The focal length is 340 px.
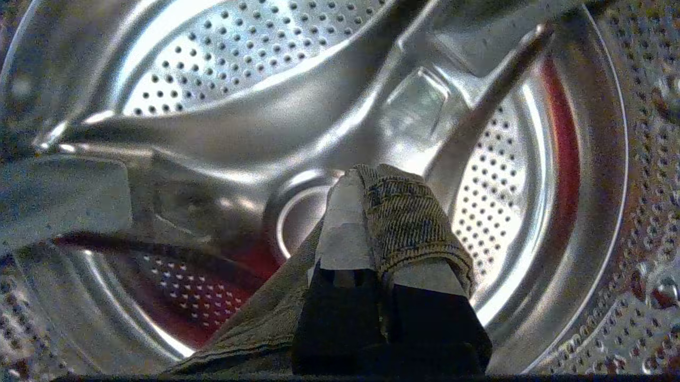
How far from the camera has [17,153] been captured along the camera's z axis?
0.937 ft
